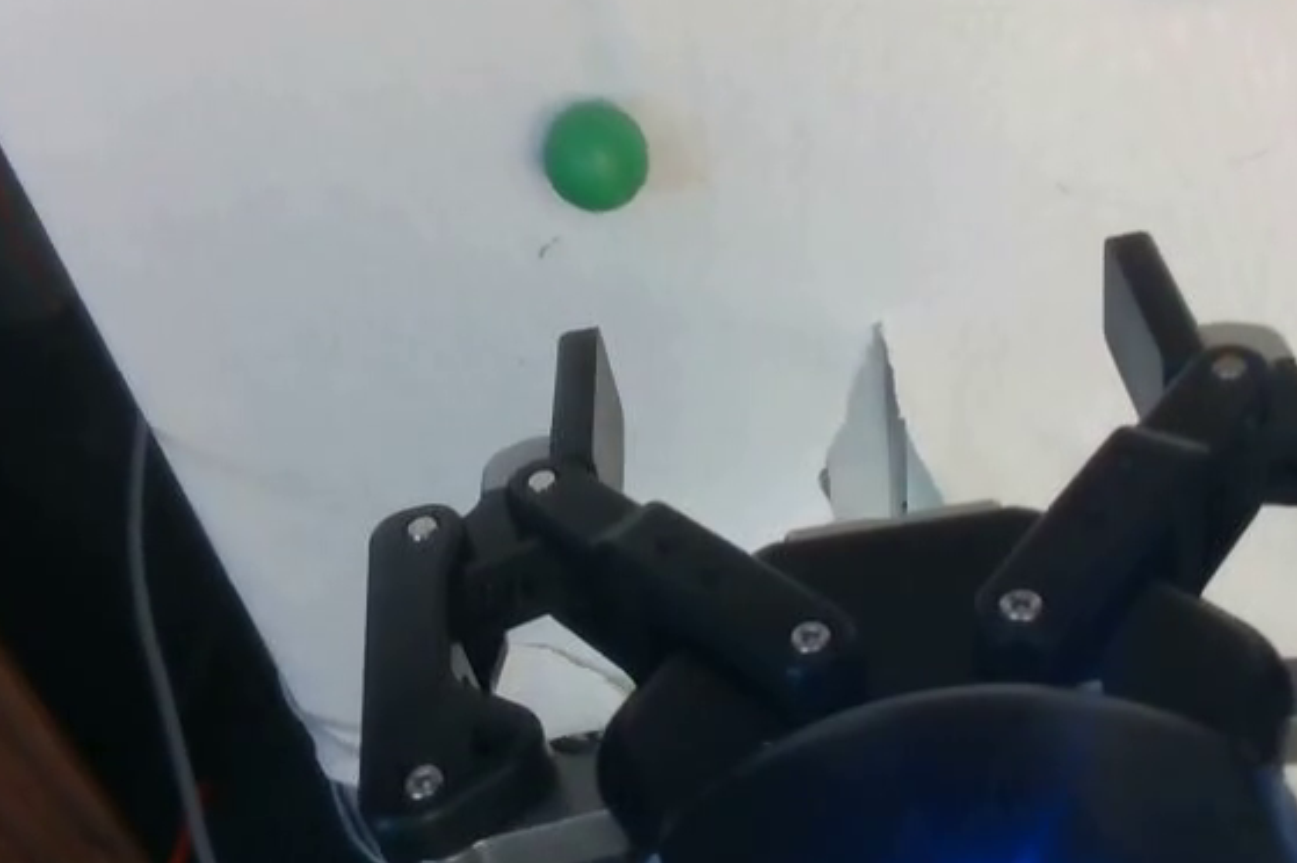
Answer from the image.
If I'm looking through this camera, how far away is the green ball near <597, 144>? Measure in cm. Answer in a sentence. Along the camera's viewing axis, the green ball near <597, 144> is 55.9 cm out.
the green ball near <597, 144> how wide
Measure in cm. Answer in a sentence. Width-wise, the green ball near <597, 144> comes in at 4.1 cm.
